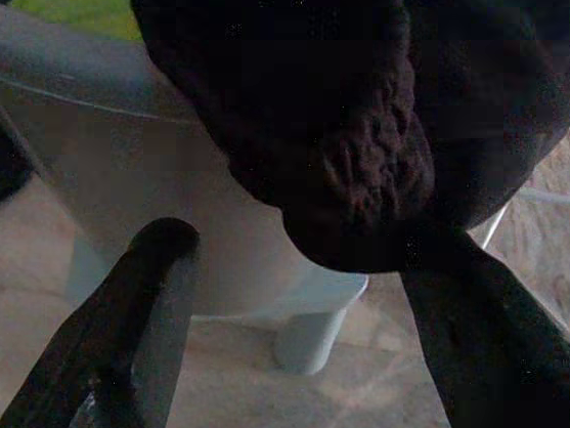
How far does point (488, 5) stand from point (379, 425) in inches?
24.93

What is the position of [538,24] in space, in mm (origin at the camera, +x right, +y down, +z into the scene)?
(63, -47, 104)

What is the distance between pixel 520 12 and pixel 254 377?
0.596 metres

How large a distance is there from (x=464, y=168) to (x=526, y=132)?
2.2cm

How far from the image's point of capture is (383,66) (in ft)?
0.234

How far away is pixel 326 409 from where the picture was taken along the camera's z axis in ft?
1.995

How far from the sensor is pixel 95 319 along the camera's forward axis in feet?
0.208

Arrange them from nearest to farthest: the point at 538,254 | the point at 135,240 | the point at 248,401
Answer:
the point at 135,240 → the point at 248,401 → the point at 538,254

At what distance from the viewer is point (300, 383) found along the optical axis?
62.0 centimetres

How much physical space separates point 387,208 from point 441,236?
0.016 m

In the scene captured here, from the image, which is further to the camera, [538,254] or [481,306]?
[538,254]

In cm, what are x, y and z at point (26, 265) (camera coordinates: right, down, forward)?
(-41.1, 8.2, 64.9)

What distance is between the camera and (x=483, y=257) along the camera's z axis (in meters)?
0.080

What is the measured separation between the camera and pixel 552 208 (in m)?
0.916

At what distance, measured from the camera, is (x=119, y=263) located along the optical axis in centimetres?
8.0

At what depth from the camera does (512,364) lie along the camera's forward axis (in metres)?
0.062

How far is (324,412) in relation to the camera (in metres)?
0.605

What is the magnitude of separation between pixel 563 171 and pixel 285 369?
0.821 meters

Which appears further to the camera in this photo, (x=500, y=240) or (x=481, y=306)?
(x=500, y=240)

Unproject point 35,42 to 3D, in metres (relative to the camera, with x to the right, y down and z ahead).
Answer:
(-0.061, -0.042, 0.101)

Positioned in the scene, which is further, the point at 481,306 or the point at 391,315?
the point at 391,315

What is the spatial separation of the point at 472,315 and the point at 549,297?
2.875 ft

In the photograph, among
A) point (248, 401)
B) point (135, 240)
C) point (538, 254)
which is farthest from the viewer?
point (538, 254)
